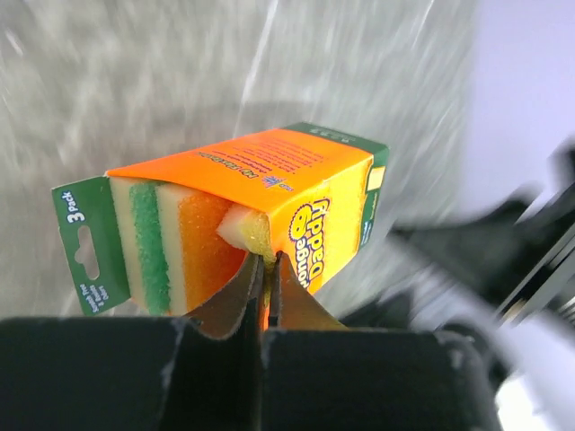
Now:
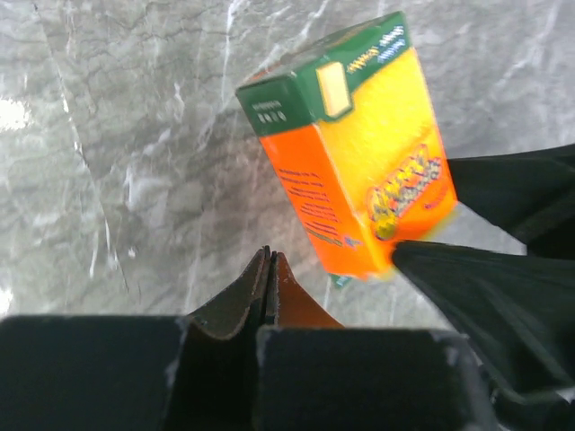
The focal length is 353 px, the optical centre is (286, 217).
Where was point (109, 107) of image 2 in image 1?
out of view
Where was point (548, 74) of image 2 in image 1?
[421, 59]
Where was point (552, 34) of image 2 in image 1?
[424, 29]
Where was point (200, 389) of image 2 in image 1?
on the gripper
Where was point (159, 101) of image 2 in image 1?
out of view
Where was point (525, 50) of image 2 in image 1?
[404, 30]
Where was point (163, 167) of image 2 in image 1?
out of view
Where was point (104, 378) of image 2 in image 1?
on the gripper
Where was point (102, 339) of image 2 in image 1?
on the gripper
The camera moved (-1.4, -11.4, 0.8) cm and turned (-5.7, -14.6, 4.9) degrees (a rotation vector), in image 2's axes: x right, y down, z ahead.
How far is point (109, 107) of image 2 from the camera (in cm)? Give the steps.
Same point in image 1: out of view, so can't triangulate
Depth ≈ 17.1 cm
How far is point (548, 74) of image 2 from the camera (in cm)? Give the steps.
Same point in image 1: (421, 59)
Lens distortion: small
With the camera's turn undone = (421, 59) rotated by (5.7, 14.6, -4.9) degrees = (531, -31)
Disparity in y = -31 - 74 = -105 px
Pixels from centre = -31 - 217 = -248 px
Depth = (focal length × move down - pixels from centre × move ahead) / disparity = (353 × (-11.4) - (-248) × 0.8) / (-105) = (-4024.2 - (-198.4)) / (-105) = -3825.8 / (-105) = 36.4 cm
